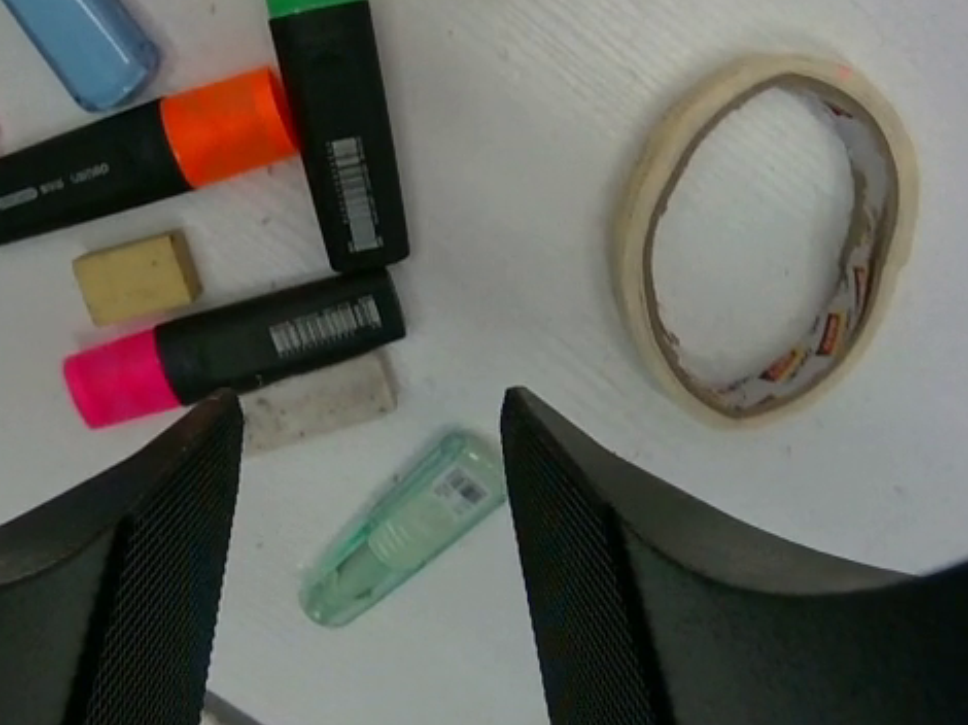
Which side edge of the image is the grey block at 318,402 not close to, right or left? -> right
Which direction, left or right as seen by the camera, moves the tan block at 136,277 horizontally farther from the grey block at 318,402? -> left
In a left-to-right mirrored copy of this picture, which half holds the tan block at 136,277: left or right? -> right
